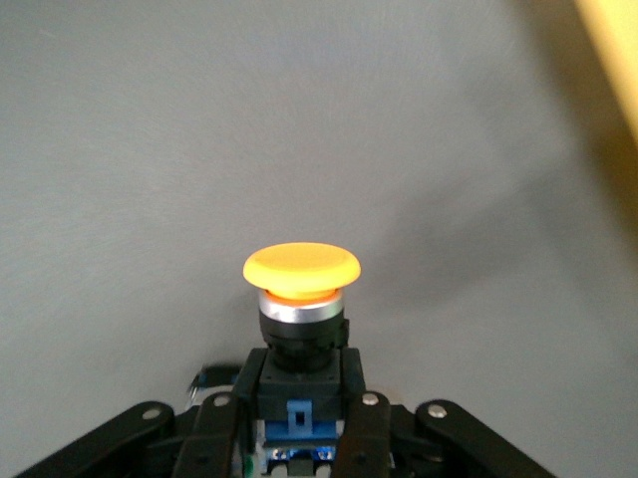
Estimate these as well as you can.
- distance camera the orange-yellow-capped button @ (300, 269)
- That's 122 millimeters.
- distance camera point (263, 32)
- That's 219 millimeters.
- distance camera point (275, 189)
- That's 242 millimeters.
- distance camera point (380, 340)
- That's 268 millimeters.
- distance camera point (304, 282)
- That's 118 millimeters.
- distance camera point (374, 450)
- That's 87 millimeters.
